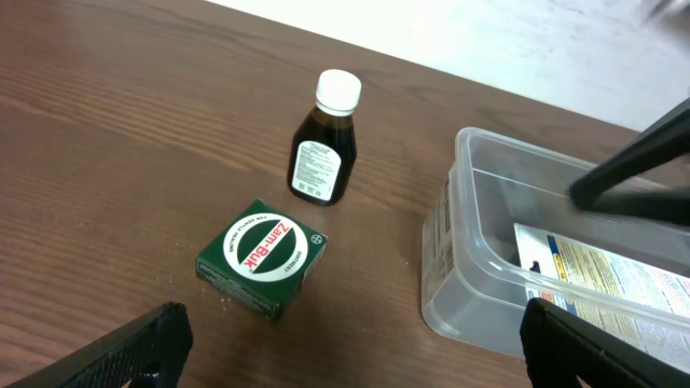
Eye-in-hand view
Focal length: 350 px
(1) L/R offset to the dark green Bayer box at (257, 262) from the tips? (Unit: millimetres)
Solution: left: 59 millimetres
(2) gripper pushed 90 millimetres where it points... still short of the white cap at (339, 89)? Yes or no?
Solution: yes
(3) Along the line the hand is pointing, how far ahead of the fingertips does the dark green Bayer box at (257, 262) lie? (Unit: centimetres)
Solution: about 11.5 centimetres
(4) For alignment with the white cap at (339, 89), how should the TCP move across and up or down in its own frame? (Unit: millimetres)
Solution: left: 6 millimetres, up: 31 millimetres
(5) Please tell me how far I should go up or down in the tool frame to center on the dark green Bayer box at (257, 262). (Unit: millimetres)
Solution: down: 68 millimetres
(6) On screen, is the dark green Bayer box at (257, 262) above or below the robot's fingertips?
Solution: above
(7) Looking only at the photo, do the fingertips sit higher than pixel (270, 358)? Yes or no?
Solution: yes
